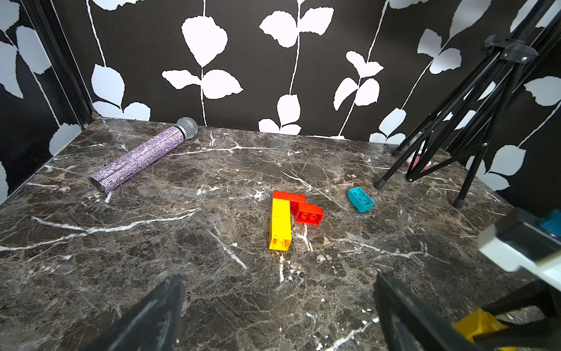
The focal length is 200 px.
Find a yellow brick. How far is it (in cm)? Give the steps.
Position in the image: (281, 232)
Edge pixels: (269, 232), (291, 233)
Apparent span = sqrt((291 - 269)**2 + (233 - 232)**2) = 22 px
True span ~ 3.4 cm
Depth = focal length * true span / apparent span = 200 * 3.4 / 22 = 30.9 cm
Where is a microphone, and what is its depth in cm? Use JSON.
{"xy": [115, 173], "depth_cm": 33.7}
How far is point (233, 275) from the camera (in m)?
0.282
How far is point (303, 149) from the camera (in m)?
0.561
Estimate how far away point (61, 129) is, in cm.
45.2
